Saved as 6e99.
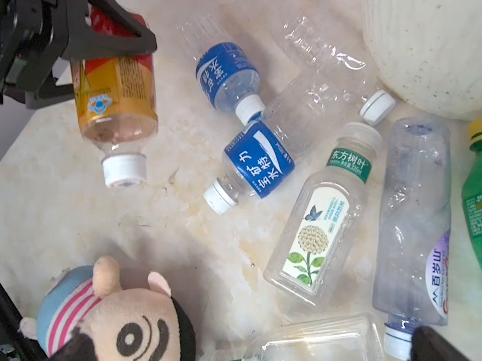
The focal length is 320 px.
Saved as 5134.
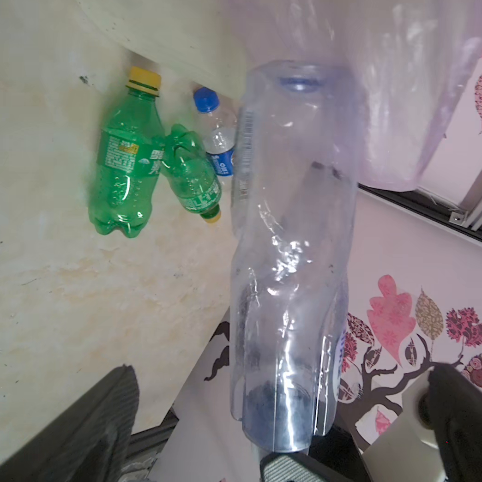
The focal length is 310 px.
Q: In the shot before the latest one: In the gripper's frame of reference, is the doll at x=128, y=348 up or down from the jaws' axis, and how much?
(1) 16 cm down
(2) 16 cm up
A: (1) 16 cm down
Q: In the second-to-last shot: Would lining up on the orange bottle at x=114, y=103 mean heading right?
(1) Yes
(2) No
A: (2) No
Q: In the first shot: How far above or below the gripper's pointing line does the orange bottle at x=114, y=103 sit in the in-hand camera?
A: 2 cm up
